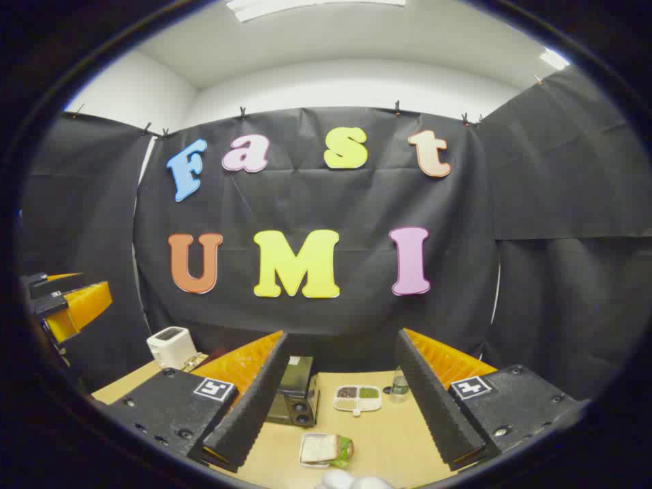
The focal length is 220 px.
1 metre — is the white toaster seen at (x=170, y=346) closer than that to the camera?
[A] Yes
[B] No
[A] Yes
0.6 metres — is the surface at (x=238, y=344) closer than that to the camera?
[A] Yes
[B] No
[B] No
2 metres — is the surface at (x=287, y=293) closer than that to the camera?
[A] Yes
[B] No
[A] Yes
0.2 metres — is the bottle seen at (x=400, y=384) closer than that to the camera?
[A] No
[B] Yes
[A] No
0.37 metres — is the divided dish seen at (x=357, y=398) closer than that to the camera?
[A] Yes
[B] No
[B] No
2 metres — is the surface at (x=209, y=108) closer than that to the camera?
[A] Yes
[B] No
[A] Yes
